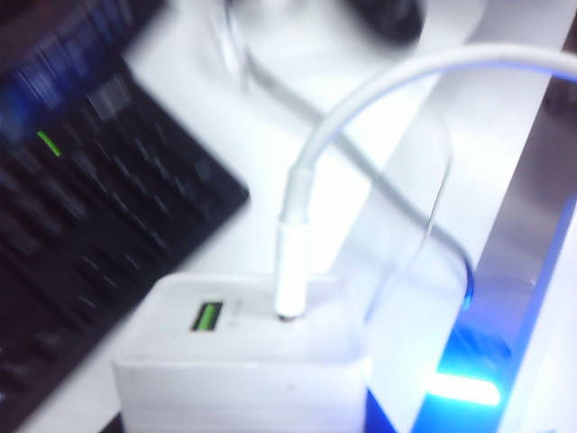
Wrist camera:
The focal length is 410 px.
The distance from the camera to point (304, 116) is 35.1 cm.
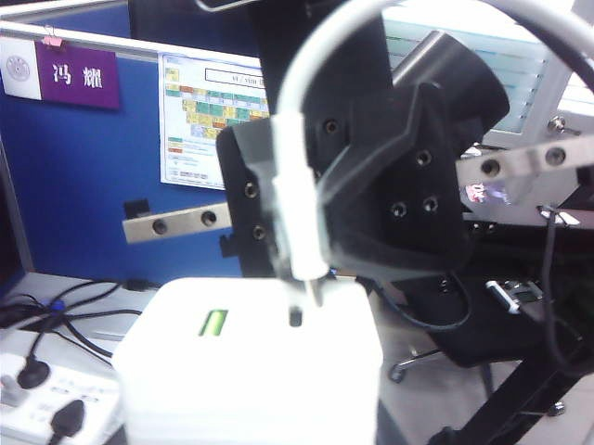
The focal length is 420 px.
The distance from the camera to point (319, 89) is 15.4 cm.
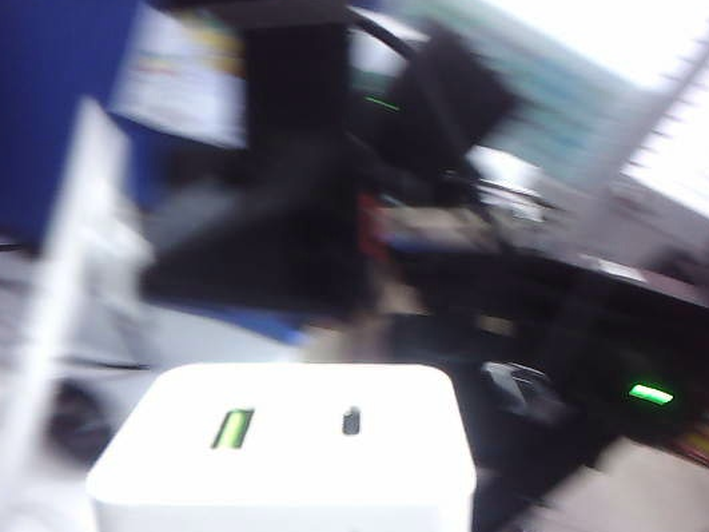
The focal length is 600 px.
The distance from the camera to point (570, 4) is 182.1 cm.
